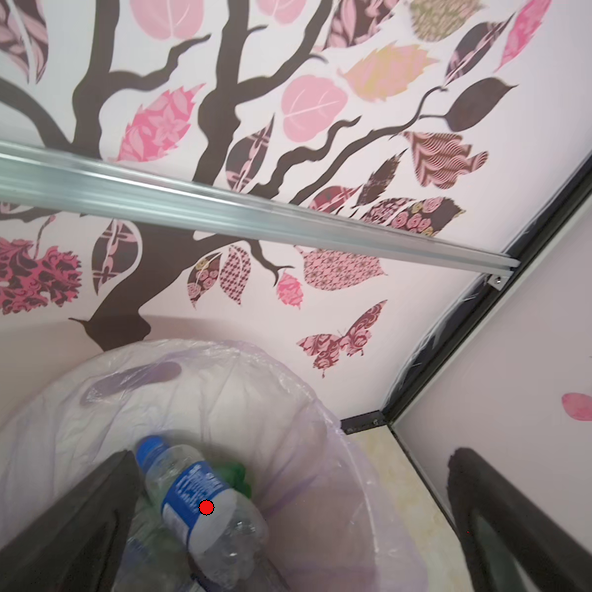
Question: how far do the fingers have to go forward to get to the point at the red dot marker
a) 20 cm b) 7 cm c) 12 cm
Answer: c

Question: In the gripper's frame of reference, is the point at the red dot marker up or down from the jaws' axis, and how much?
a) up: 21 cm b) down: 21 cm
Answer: b

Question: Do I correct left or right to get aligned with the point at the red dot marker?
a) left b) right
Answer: a

